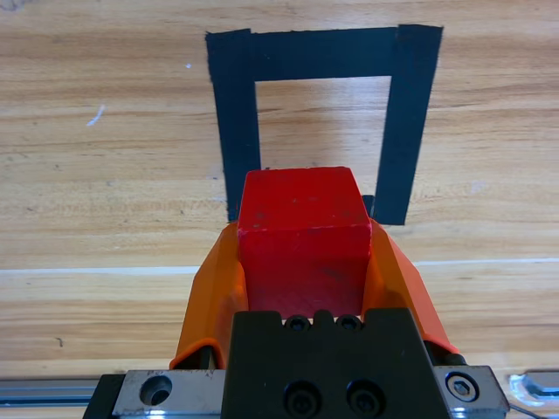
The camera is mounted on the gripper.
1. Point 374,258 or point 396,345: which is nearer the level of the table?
Point 374,258.
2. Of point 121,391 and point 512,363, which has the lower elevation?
Point 512,363.
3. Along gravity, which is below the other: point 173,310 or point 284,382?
Point 173,310.
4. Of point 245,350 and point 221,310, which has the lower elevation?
Point 221,310.
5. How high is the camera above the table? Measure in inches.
6.6 inches.
